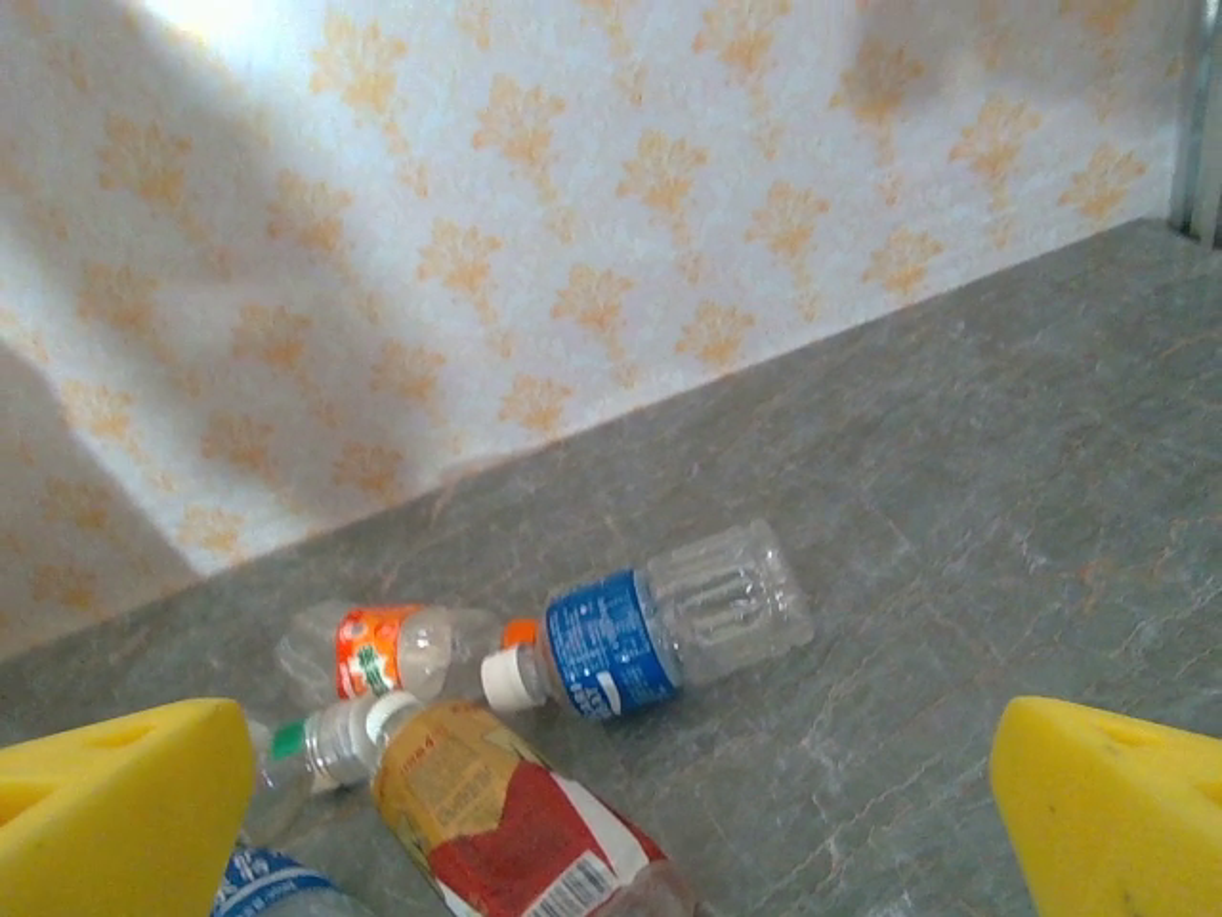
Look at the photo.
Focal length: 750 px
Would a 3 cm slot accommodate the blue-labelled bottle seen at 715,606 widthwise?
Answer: no
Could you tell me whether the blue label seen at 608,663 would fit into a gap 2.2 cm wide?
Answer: no
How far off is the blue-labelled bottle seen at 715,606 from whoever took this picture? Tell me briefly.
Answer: Around 33.9 cm.
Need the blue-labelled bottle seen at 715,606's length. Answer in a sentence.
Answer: I'd put the blue-labelled bottle seen at 715,606 at 15.9 cm.
